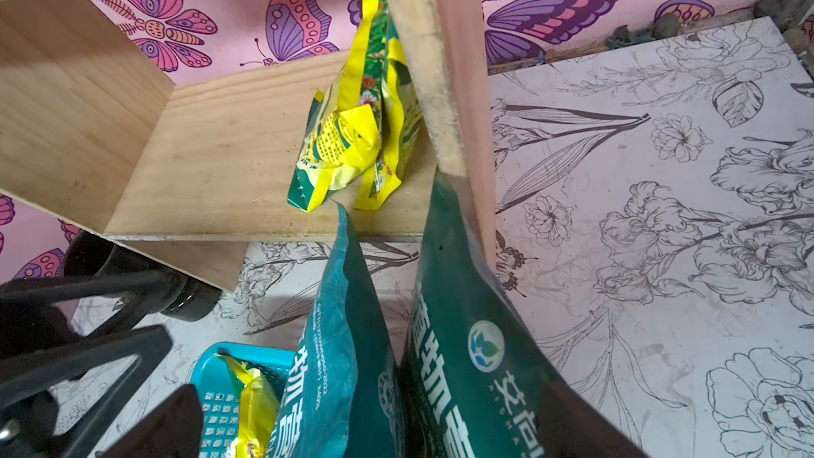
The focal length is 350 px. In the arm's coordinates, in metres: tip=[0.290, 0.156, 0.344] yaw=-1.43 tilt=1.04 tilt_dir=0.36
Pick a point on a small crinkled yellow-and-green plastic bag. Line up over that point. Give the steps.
Small crinkled yellow-and-green plastic bag: at (340, 147)
Going straight down, the gripper lands at: (437, 417)
Offset right in the image ≈ -0.038 m
Offset up in the image ≈ 0.128 m
Image right, in the arm's axes = (cos(yaw), sin(yaw)) = (cos(-1.43), sin(-1.43)) = (0.140, -0.990)
Image up, in the arm's axes = (-sin(yaw), cos(yaw)) = (0.990, 0.140)
Move = offset right * image right + offset up * image up = -0.038 * (0.140, -0.990) + 0.128 * (0.990, 0.140) = (0.121, 0.056) m
Goal = tip + move = (0.290, 0.156) + (0.121, 0.056) = (0.411, 0.212) m
Distance to move = sqrt(0.121^2 + 0.056^2) = 0.133 m
Lined up already (within 0.02 m)? 0.133 >= 0.02, so no
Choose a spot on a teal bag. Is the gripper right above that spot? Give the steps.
Teal bag: at (337, 443)
Going straight down, the gripper lands at: (437, 417)
Offset right in the image ≈ -0.038 m
Offset up in the image ≈ -0.010 m
Image right, in the arm's axes = (cos(yaw), sin(yaw)) = (cos(-1.43), sin(-1.43)) = (0.140, -0.990)
Image up, in the arm's axes = (-sin(yaw), cos(yaw)) = (0.990, 0.140)
Move = offset right * image right + offset up * image up = -0.038 * (0.140, -0.990) + (-0.010) * (0.990, 0.140) = (-0.015, 0.036) m
Goal = tip + move = (0.290, 0.156) + (-0.015, 0.036) = (0.275, 0.192) m
Distance to move = sqrt((-0.015)^2 + 0.036^2) = 0.039 m
Lined up (within 0.02 m)? 0.039 >= 0.02, so no
